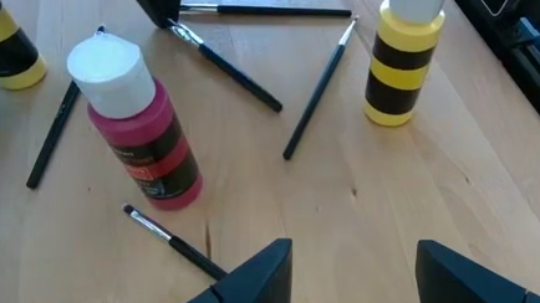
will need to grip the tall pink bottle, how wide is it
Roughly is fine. I'd say 3 cm.
